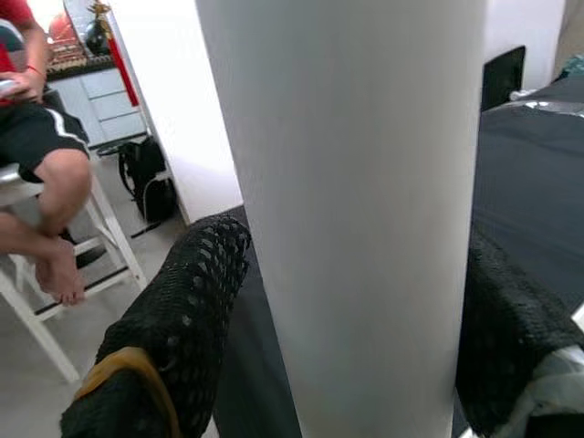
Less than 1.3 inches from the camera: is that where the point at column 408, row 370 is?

No

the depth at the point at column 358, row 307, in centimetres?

5.6 centimetres

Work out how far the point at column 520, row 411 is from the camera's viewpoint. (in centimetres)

5.4 centimetres

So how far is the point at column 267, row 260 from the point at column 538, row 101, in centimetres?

70.2 centimetres

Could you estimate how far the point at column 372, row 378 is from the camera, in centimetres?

6.1 centimetres

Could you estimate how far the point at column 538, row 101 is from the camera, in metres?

0.601 metres

